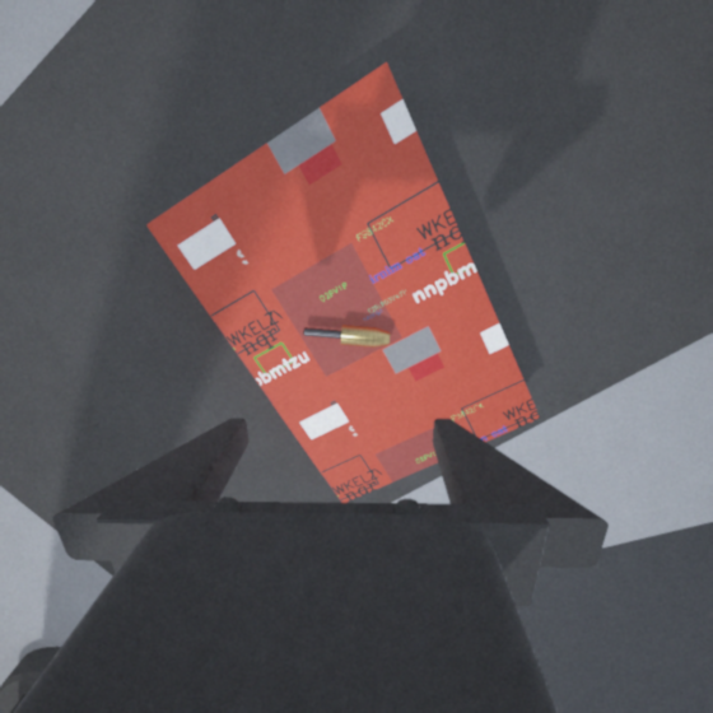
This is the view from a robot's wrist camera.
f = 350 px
please estimate depth for point (x=301, y=327)
17 cm
Where along the depth axis is the book seen at (x=350, y=261), counting from the camera?
16 cm
Judge whether the plug seen at (x=353, y=335) lies more than 20 cm away from the camera.
No
what depth is point (x=458, y=219) at
17 cm
Which of these is closer to the viewer: point (x=646, y=667) or point (x=203, y=134)?
Point (x=203, y=134)
Along the viewing direction, how far away is point (x=539, y=214)?
17 cm
closer one? point (x=260, y=283) / point (x=377, y=462)
Point (x=260, y=283)
